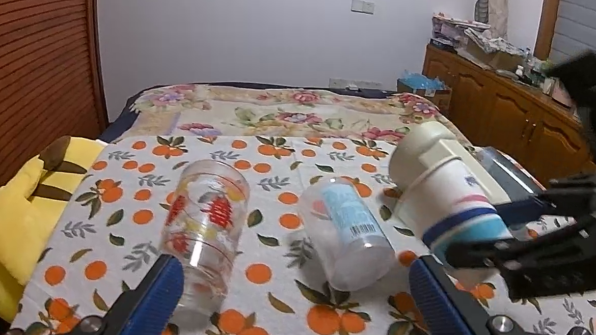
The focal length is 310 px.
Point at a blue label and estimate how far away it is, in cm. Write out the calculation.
Location: (346, 208)
Edges: (332, 222), (365, 205)
Span in pixels = √((365 − 332)² + (222 − 205)²) = 37 px
True span ≈ 3.0 cm
Distance from the camera = focal length × true span / span in pixels = 310 × 3.0 / 37 = 25.1 cm
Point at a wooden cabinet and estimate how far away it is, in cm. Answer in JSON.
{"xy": [505, 110], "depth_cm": 145.5}
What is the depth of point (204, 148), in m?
0.39
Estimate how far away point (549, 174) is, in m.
1.17
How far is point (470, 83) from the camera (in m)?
1.72
